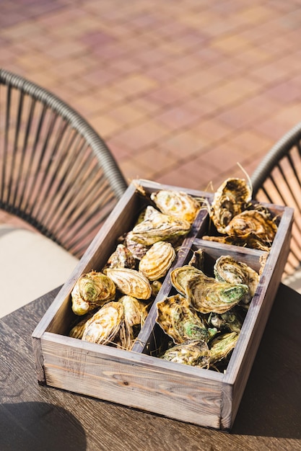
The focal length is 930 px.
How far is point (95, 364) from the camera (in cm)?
127.1
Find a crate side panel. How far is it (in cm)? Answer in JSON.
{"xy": [258, 312], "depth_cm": 130.8}
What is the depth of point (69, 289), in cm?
134.2
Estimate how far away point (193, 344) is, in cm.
127.0
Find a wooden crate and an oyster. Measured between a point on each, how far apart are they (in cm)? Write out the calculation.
Wooden crate: at (141, 362), depth: about 123.6 cm
Oyster: at (214, 294), depth: about 130.3 cm
Offset across the image: about 13.3 cm
Depth offset = 130.3 - 123.6 = 6.7 cm
Total distance = sqrt(offset across the image^2 + depth offset^2) = sqrt(13.3^2 + 6.7^2) = 14.9 cm
